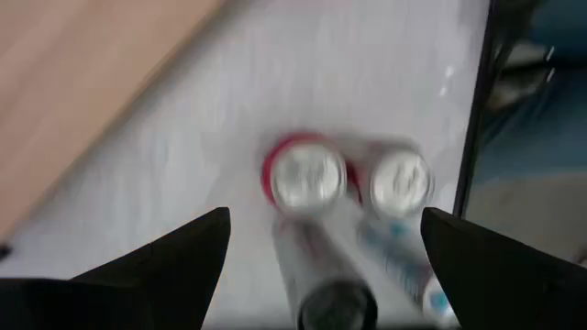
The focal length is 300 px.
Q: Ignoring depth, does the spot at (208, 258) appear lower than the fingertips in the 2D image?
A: Yes.
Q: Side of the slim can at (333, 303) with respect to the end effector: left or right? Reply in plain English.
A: In the photo, the slim can at (333, 303) is found to the right of the gripper.
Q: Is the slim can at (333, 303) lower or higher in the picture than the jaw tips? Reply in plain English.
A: The slim can at (333, 303) is lower in the picture.
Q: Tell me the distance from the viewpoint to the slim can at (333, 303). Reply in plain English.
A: Seen from the camera, the slim can at (333, 303) lies at a depth of 19.8 centimeters.
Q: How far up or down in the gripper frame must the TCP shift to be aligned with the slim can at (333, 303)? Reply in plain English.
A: In the end effector frame, the vertical misalignment between the approach axis and the slim can at (333, 303) is 9.8 centimeters down.
